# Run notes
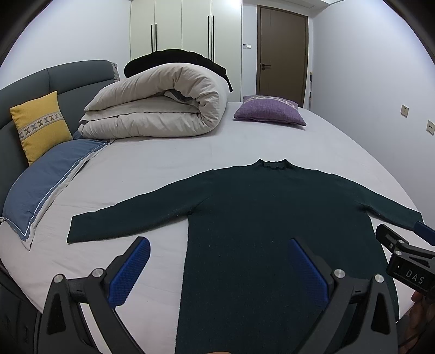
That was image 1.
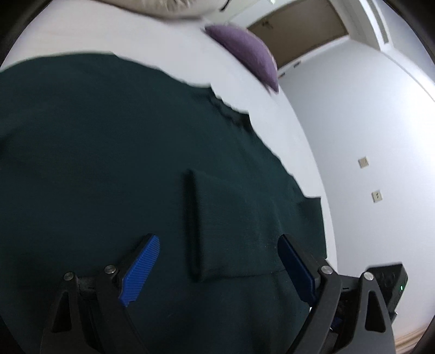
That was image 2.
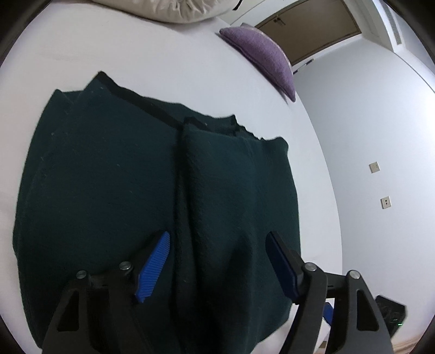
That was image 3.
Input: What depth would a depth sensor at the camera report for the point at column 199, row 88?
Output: I'd say 9.2 inches.
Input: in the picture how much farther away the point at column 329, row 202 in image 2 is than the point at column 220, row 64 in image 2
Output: The point at column 329, row 202 in image 2 is 36.2 inches farther back.
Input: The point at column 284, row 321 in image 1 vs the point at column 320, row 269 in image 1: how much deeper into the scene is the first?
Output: It's 3.9 inches farther away.
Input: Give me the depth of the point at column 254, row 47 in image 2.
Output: 19.9 inches.
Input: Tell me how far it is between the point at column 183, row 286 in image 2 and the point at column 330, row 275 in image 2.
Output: Straight line: 3.9 inches.
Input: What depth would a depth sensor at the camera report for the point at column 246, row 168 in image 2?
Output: Close to 9.2 inches.
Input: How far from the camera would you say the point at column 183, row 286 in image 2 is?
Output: 4.3 inches from the camera.
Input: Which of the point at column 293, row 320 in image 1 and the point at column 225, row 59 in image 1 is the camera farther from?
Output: The point at column 225, row 59 in image 1 is the more distant one.
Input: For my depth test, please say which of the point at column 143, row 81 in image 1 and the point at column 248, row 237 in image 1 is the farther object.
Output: Farther: the point at column 143, row 81 in image 1
